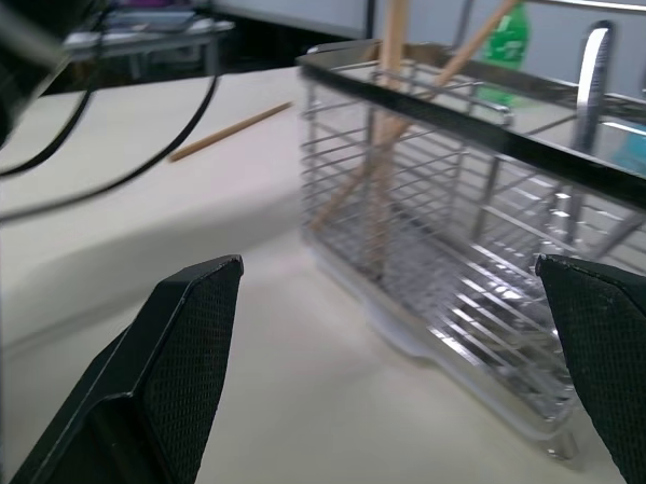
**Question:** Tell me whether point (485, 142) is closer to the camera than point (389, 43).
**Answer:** yep

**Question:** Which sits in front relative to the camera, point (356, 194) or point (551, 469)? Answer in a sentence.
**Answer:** Of point (551, 469) and point (356, 194), the one nearer the lens is point (551, 469).

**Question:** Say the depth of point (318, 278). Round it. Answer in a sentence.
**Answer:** Seen from the camera, point (318, 278) lies at a depth of 31 cm.

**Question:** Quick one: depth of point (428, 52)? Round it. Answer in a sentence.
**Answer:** Looking through the camera, point (428, 52) is about 25 cm away.

